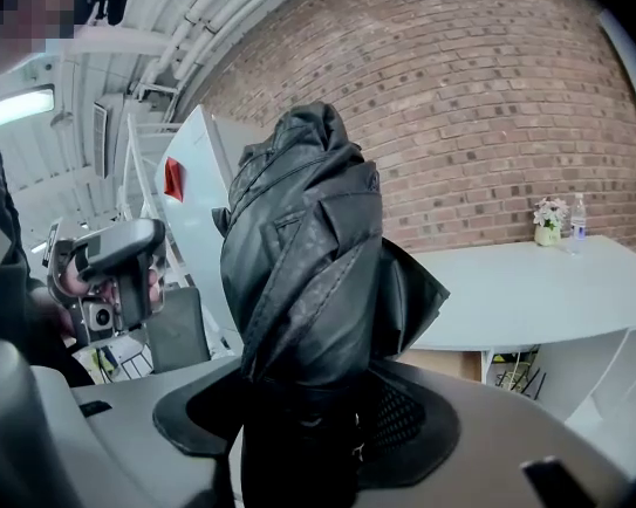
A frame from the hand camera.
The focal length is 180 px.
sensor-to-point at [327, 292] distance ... 0.072 meters
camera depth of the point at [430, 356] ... 0.349 meters
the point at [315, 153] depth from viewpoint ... 0.082 meters
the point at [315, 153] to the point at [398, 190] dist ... 0.831 meters
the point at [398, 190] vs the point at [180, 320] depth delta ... 0.262 meters
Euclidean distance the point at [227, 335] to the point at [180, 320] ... 0.331 meters
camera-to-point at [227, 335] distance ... 0.792 meters
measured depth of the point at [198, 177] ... 0.480 meters
